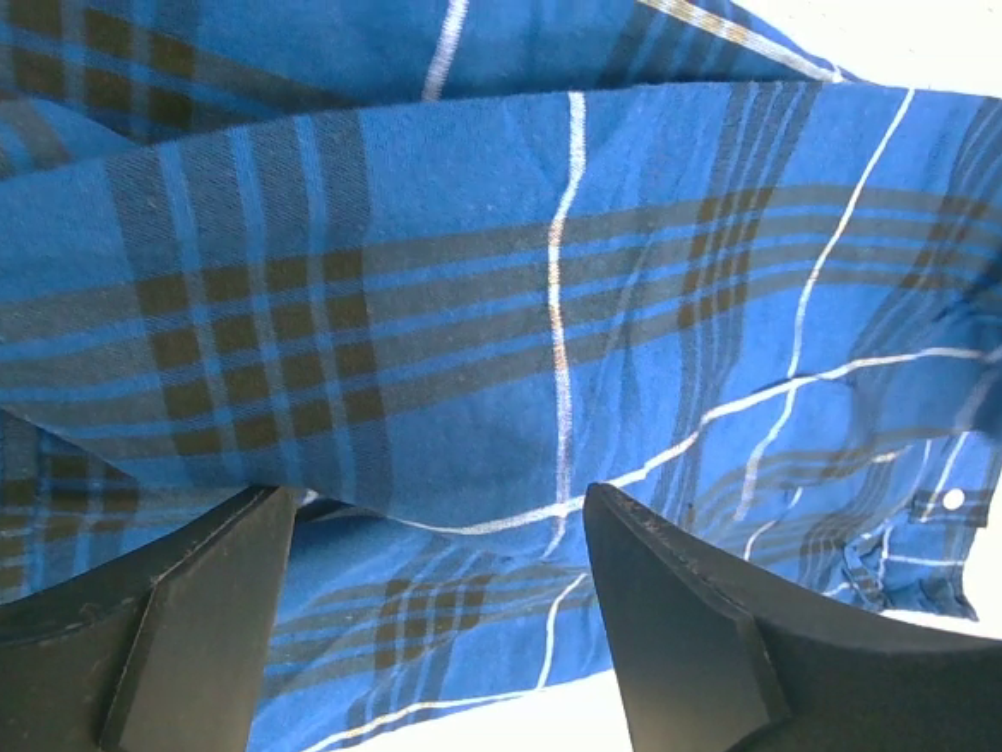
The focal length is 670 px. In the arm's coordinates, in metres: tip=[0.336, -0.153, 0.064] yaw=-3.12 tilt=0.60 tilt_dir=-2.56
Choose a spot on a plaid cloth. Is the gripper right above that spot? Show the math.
Plaid cloth: pixel (218, 264)
Spot straight below the gripper: (419, 479)
Gap right in the picture ≈ -0.034 m
Gap up in the picture ≈ 0.055 m
Picture right, in the arm's axes = (cos(yaw), sin(yaw)) = (cos(-3.12), sin(-3.12)) = (-1.000, -0.022)
Picture up, in the arm's axes = (-sin(yaw), cos(yaw)) = (0.022, -1.000)
Move = gap right × picture right + gap up × picture up = -0.034 × (-1.000, -0.022) + 0.055 × (0.022, -1.000) = (0.035, -0.054) m
Goal = tip + move = (0.336, -0.153) + (0.035, -0.054) = (0.371, -0.207) m
Distance to move = √(0.035² + (-0.054)²) = 0.064 m
Lined up (within 0.02 m)? 0.064 ≥ 0.02, so no
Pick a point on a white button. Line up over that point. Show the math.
White button: pixel (956, 497)
Spot straight below the gripper: (419, 479)
Gap right in the picture ≈ 0.373 m
Gap up in the picture ≈ -0.164 m
Picture right, in the arm's axes = (cos(yaw), sin(yaw)) = (cos(-3.12), sin(-3.12)) = (-1.000, -0.022)
Picture up, in the arm's axes = (-sin(yaw), cos(yaw)) = (0.022, -1.000)
Move = gap right × picture right + gap up × picture up = 0.373 × (-1.000, -0.022) + (-0.164) × (0.022, -1.000) = (-0.377, 0.156) m
Goal = tip + move = (0.336, -0.153) + (-0.377, 0.156) = (-0.041, 0.003) m
Distance to move = √((-0.377)² + 0.156²) = 0.408 m
Lined up before moving (within 0.02 m)? 0.408 ≥ 0.02, so no
